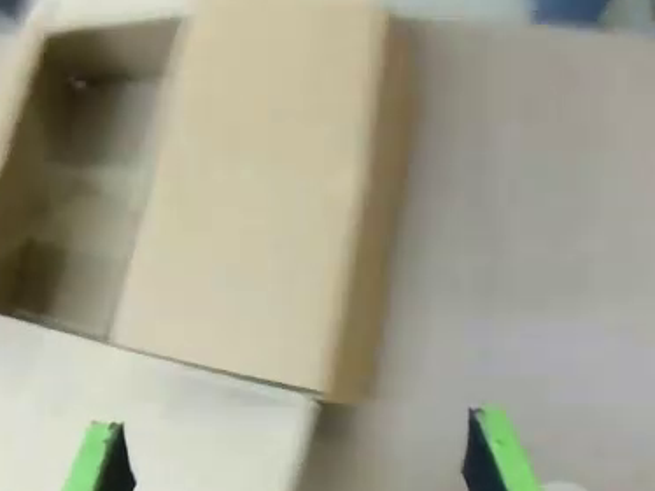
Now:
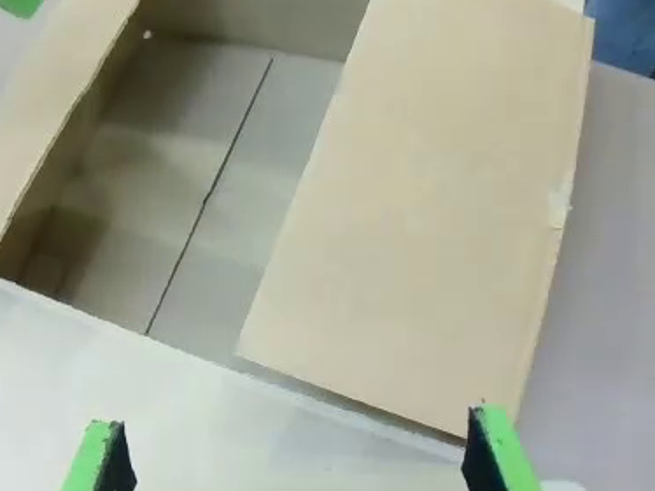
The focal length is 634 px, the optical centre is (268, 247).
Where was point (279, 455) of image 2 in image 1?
[162, 411]
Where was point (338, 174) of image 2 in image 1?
[164, 197]
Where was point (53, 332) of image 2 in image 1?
[16, 345]
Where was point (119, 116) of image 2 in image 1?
[65, 159]
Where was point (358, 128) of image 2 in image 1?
[176, 158]
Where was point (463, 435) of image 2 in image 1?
[279, 382]
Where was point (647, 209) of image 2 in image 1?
[498, 151]
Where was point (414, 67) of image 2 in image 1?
[217, 95]
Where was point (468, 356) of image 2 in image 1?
[276, 320]
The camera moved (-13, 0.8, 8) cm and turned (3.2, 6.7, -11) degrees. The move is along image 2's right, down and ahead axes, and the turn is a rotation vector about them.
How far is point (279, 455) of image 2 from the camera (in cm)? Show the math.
In image 1: (162, 411)
Lens distortion: too large to triangulate
Depth ≈ 27.1 cm
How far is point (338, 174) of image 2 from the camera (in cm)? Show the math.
In image 1: (164, 197)
Lens distortion: small
Without the rotation = (164, 197) rotated by (-3.2, -6.7, 11) degrees = (95, 205)
Disparity in x = 95 − 338 = -243 px
Pixels from centre = 95 − 268 = -173 px
Depth = (focal length × move right − pixels from centre × move ahead) ÷ disparity = (634 × (-13) − (-173) × 8) ÷ (-243) = (-8242 − (-1384)) ÷ (-243) = -6858 ÷ (-243) = 28.2 cm
